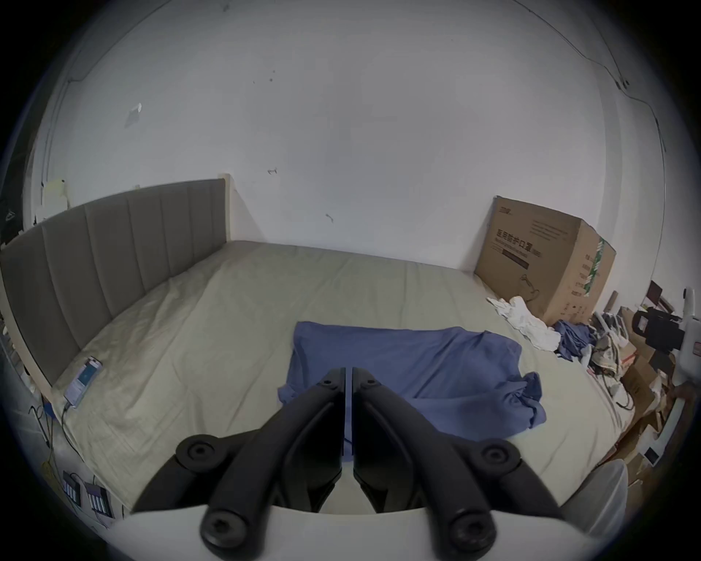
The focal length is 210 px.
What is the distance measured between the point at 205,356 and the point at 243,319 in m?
0.15

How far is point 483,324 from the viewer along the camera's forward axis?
631mm

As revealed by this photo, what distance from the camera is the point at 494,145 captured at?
82.4 centimetres

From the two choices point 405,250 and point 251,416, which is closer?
point 251,416

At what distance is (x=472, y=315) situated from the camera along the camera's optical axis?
2.222 ft

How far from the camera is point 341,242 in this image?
1118 millimetres

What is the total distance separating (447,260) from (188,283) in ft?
4.24

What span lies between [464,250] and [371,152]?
0.77 m

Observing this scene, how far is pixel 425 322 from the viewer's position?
0.60 metres

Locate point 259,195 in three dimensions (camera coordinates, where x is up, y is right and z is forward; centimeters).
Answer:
(46.9, -49.9, 100.1)

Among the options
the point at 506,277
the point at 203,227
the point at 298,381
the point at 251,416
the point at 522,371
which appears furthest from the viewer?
the point at 506,277

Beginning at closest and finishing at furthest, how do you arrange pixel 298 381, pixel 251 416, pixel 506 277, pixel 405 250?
pixel 251 416
pixel 298 381
pixel 506 277
pixel 405 250

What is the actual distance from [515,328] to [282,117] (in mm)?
1436

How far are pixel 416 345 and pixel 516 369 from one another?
296 mm

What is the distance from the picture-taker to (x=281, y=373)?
371 millimetres

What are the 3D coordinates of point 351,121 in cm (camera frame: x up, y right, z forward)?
(79.5, 0.6, 83.1)

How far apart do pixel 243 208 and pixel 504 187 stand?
1.53 metres

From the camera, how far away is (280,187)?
0.98 m

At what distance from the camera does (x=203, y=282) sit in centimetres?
61.7

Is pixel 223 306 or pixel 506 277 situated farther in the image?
pixel 506 277

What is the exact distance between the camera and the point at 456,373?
0.41 m

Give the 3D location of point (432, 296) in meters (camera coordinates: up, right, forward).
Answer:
(-0.058, 0.318, 0.771)

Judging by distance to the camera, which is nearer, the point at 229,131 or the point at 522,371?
the point at 522,371
